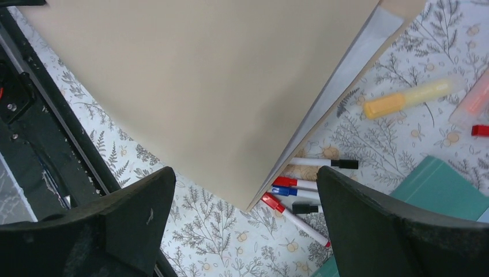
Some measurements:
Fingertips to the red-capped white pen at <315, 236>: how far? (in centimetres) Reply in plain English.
Looks like 21.9 centimetres.
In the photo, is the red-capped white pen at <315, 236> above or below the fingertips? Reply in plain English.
In the photo, the red-capped white pen at <315, 236> is below the fingertips.
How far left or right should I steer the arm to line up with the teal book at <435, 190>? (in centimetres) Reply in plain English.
22.4 centimetres to the right, roughly.
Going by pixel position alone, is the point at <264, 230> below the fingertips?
Yes.
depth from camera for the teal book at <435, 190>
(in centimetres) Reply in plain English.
About 29.1 centimetres from the camera.
